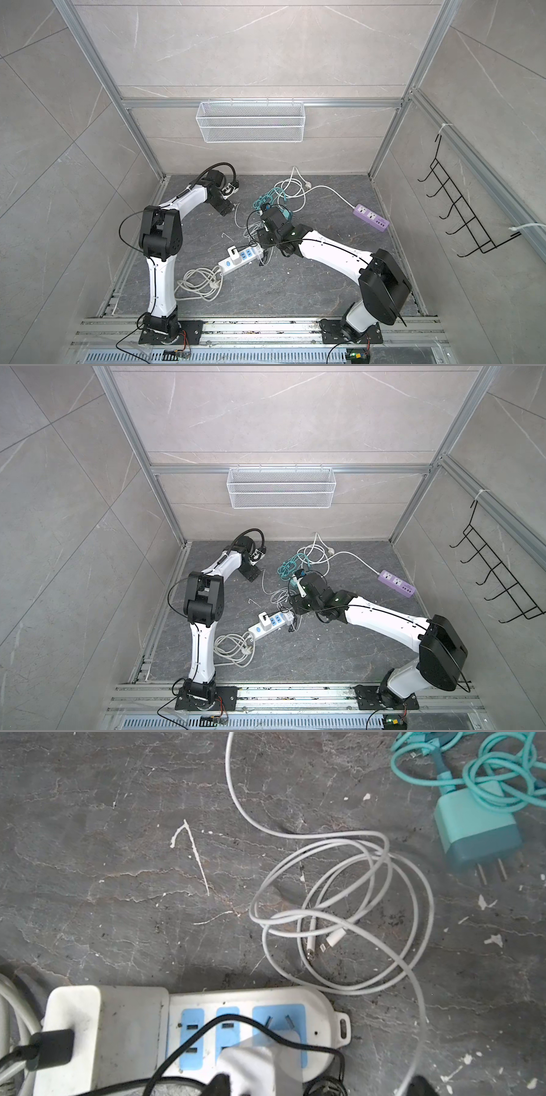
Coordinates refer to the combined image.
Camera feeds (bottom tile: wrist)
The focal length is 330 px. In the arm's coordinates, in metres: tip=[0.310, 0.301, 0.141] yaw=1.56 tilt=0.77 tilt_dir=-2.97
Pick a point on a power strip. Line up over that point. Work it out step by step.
Power strip: at (135, 1019)
Spot straight below the gripper: (351, 1042)
Offset right in the image: about -0.115 m
Offset up in the image: about 0.015 m
Image right, in the arm's axes = (cos(yaw), sin(yaw)) = (cos(1.56), sin(1.56)) = (0.011, 1.000)
Image up, in the arm's axes = (-sin(yaw), cos(yaw)) = (-1.000, 0.011)
Move = offset right * image right + offset up * image up = -0.115 * (0.011, 1.000) + 0.015 * (-1.000, 0.011) = (-0.016, -0.115) m
Goal = tip + move = (0.310, 0.301) + (-0.016, -0.115) = (0.294, 0.186) m
Distance to move = sqrt((-0.016)^2 + (-0.115)^2) = 0.116 m
Already lined up (within 0.02 m)? 0.116 >= 0.02, so no
